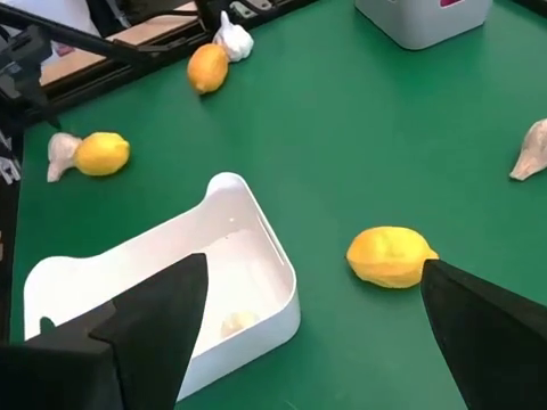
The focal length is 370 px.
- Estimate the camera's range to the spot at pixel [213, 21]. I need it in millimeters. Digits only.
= 582
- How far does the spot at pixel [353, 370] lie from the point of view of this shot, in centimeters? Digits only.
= 28.3
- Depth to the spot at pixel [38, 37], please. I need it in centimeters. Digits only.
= 37.6
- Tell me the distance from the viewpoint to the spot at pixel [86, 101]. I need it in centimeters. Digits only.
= 59.8
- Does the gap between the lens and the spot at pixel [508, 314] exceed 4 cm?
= yes
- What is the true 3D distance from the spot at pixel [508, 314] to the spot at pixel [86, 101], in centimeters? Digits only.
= 65.7
